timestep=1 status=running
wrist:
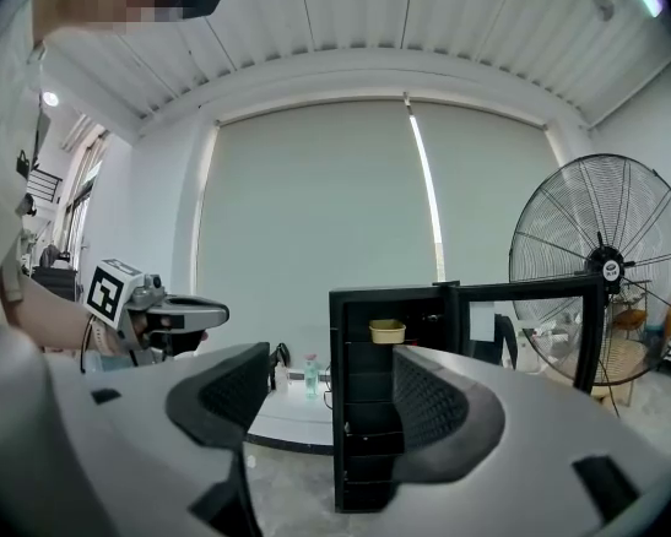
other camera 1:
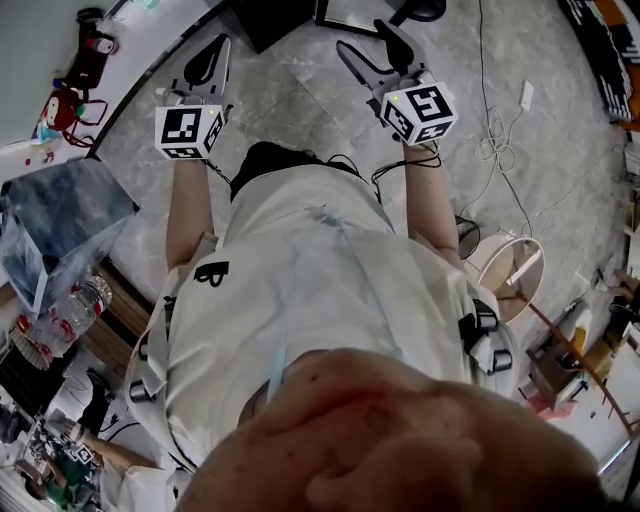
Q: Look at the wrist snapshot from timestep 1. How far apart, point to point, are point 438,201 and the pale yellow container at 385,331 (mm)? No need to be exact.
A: 1038 millimeters
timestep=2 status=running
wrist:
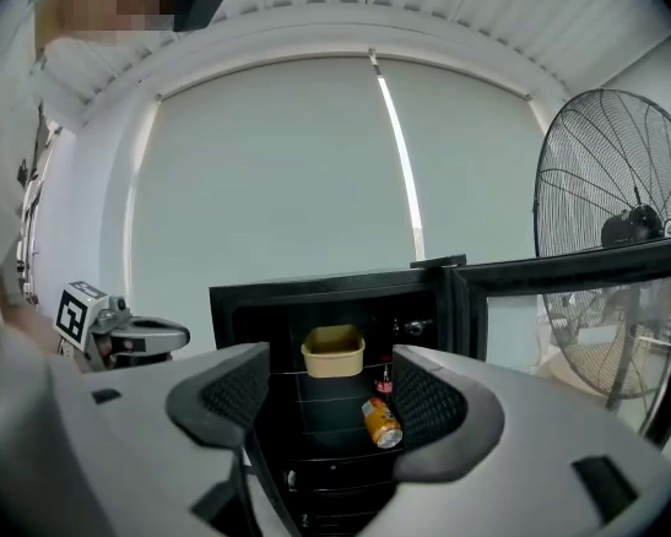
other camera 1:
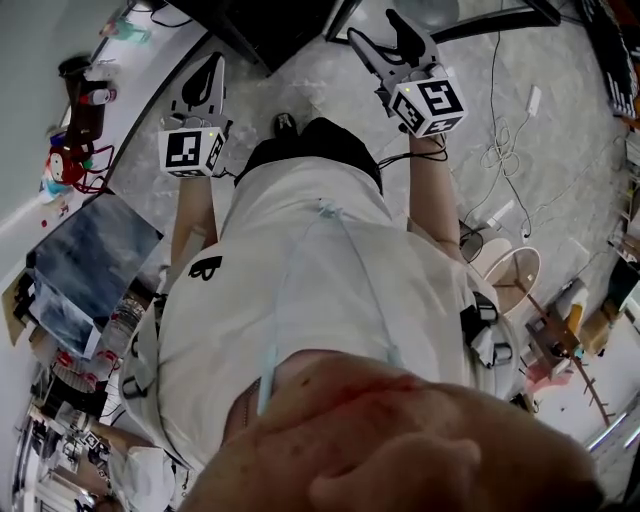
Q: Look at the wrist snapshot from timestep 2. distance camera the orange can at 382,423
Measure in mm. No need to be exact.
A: 339 millimeters
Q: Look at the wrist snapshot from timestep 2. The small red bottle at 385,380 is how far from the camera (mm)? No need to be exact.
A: 441 millimeters
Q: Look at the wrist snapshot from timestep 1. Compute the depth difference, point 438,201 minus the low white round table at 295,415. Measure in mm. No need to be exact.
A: 224 millimeters
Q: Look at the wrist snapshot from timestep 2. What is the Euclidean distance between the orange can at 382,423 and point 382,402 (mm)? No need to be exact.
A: 75 millimeters
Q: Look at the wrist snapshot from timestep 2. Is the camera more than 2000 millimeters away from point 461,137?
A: No
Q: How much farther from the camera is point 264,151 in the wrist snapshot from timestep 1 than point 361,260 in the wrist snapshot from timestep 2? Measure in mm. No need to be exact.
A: 380 millimeters
